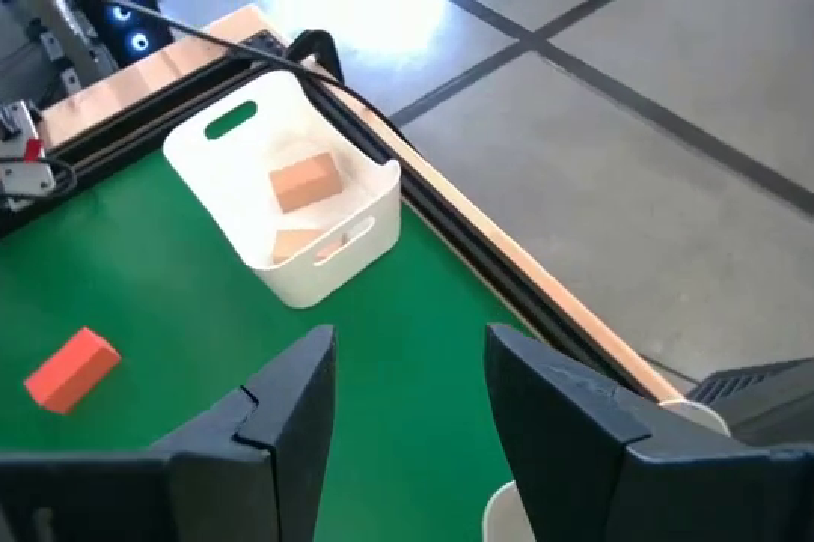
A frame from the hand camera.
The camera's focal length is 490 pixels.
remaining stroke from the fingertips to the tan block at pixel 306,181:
0.346 m
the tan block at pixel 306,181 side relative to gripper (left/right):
Left
